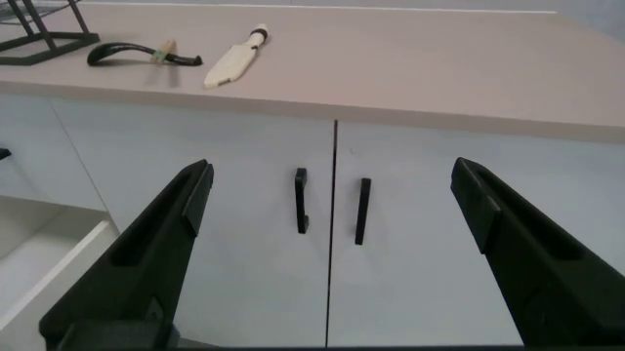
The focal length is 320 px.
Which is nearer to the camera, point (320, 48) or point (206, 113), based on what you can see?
point (206, 113)

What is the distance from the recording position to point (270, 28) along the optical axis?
24.89 inches

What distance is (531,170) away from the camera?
1.156 ft

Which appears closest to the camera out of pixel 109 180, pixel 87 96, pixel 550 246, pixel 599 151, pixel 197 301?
pixel 550 246

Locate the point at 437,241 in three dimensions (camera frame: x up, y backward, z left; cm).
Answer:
(-9.1, -45.0, -18.1)

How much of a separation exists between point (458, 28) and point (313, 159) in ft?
1.55

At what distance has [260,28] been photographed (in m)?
0.56

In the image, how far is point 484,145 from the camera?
0.34m

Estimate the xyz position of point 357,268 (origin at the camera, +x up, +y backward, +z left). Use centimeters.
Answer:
(-15.0, -52.2, -7.8)

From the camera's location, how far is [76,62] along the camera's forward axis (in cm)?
46.3

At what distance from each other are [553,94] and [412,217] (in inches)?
8.64

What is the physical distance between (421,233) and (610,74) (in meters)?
0.32

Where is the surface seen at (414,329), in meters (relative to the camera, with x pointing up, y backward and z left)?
(-0.292, -0.609, -0.201)

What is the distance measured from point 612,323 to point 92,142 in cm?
54.9

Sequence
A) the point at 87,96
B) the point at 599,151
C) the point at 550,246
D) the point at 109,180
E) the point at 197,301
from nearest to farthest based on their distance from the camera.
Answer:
the point at 550,246, the point at 599,151, the point at 87,96, the point at 109,180, the point at 197,301

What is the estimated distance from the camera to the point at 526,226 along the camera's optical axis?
3.53 inches

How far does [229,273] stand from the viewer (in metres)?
0.60

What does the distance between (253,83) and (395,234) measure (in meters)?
0.28

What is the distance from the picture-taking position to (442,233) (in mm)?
439

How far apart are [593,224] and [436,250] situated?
187 millimetres

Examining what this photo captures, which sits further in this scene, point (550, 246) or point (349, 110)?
point (349, 110)

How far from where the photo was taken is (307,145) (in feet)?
1.27

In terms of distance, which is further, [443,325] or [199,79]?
[443,325]
